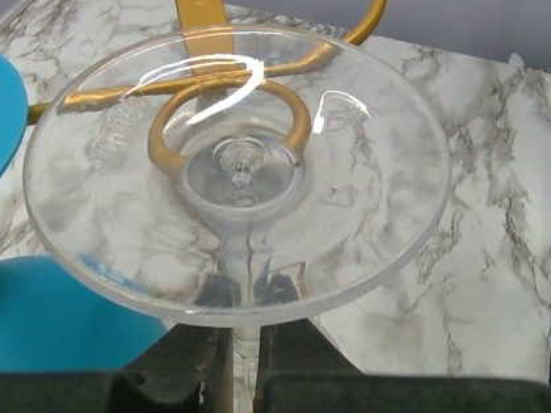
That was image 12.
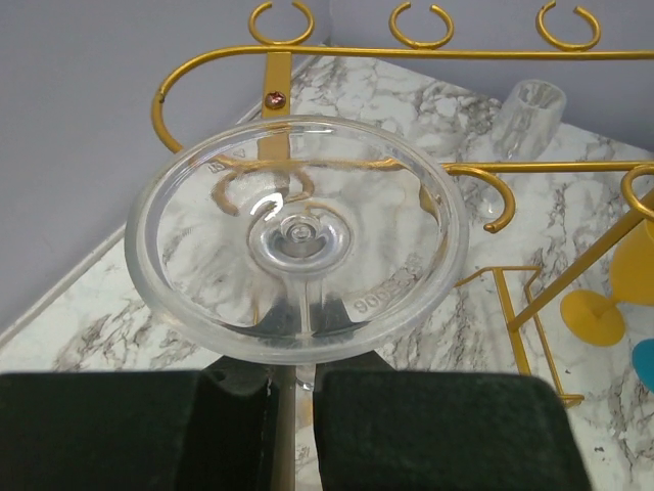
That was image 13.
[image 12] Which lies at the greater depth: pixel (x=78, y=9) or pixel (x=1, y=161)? pixel (x=78, y=9)
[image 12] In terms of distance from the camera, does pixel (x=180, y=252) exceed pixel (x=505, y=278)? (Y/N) N
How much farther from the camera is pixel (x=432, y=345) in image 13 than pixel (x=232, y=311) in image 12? 14.7in
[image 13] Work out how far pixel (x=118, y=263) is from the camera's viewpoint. roughly 20.4in
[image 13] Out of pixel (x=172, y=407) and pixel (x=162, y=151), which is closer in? pixel (x=172, y=407)
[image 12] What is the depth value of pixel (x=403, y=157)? roughly 4.4in
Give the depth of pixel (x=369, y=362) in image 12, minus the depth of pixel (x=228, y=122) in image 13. -10.1in
